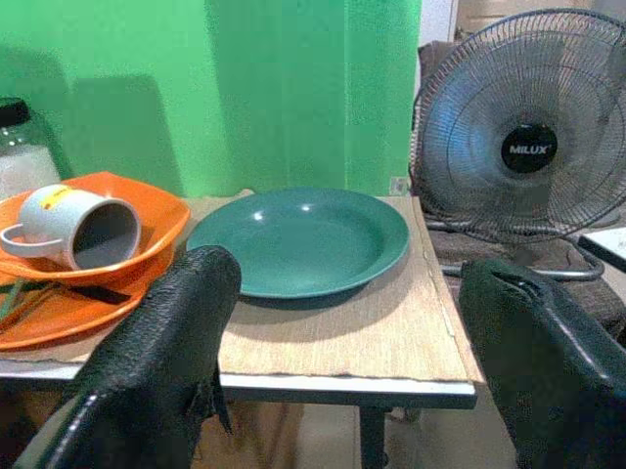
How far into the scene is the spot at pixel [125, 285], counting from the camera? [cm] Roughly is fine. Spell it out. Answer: thirty-eight centimetres
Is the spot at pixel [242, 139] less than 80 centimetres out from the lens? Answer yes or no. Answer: yes
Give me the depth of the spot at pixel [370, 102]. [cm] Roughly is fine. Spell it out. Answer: fifty-one centimetres
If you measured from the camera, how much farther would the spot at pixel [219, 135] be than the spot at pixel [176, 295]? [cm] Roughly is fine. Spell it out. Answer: forty-seven centimetres
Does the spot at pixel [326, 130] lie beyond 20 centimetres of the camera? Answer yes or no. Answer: yes
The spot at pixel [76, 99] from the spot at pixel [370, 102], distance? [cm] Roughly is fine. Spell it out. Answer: thirty-nine centimetres
